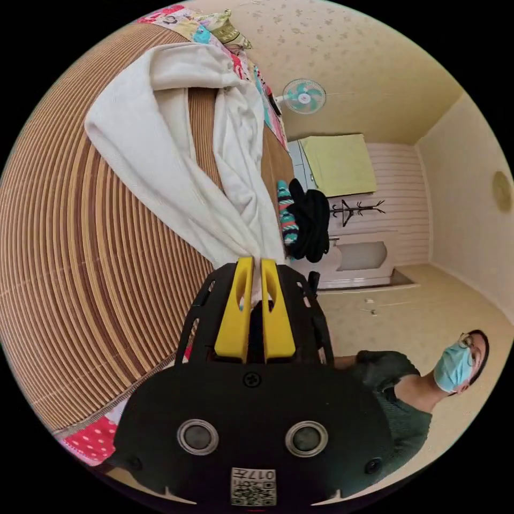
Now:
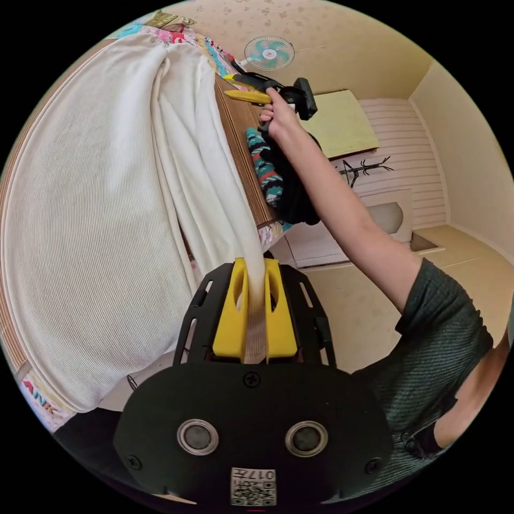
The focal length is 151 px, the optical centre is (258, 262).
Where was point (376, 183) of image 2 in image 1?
[367, 222]
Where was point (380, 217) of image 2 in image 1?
[365, 254]
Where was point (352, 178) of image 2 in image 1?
[347, 216]
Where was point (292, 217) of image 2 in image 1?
[301, 255]
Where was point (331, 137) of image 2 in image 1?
[335, 178]
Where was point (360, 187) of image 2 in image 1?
[352, 225]
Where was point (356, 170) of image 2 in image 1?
[351, 210]
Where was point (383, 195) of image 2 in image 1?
[372, 234]
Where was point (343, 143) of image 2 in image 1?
[345, 185]
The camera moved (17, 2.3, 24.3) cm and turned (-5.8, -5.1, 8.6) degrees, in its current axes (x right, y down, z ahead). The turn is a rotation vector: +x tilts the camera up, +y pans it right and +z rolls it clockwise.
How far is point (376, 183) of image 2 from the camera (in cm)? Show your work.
Same point in image 1: (367, 222)
Lens distortion: too large to triangulate
Estimated depth ≈ 185.7 cm
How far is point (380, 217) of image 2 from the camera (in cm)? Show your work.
Same point in image 1: (365, 254)
Lens distortion: too large to triangulate
Estimated depth ≈ 206.4 cm
